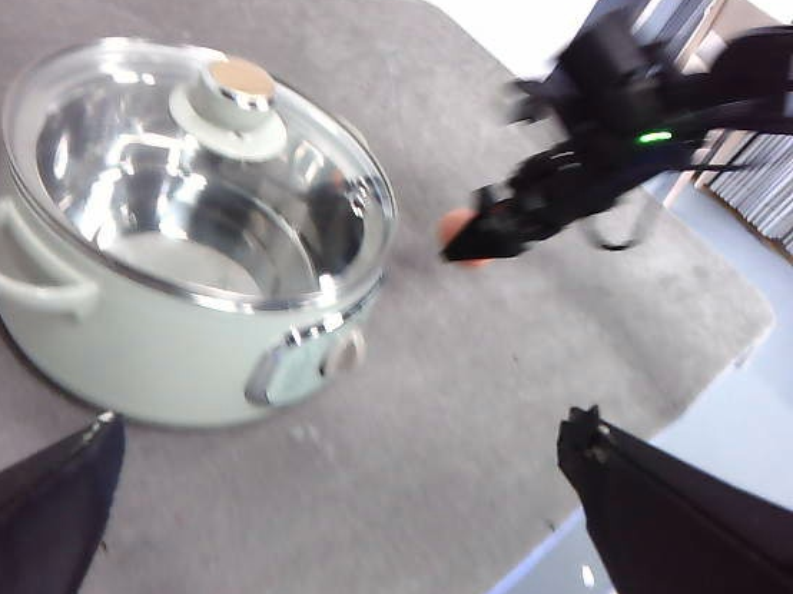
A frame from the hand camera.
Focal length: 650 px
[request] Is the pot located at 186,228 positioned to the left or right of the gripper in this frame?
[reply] Left
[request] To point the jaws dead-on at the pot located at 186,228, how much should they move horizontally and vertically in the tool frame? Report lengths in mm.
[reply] Left 127mm; down 56mm
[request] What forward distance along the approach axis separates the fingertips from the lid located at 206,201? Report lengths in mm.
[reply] About 393mm
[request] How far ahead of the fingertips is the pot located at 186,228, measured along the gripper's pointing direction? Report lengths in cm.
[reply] About 39.4cm
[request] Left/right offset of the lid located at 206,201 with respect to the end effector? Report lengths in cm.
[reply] Left 10.9cm
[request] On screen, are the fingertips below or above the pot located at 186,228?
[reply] Below
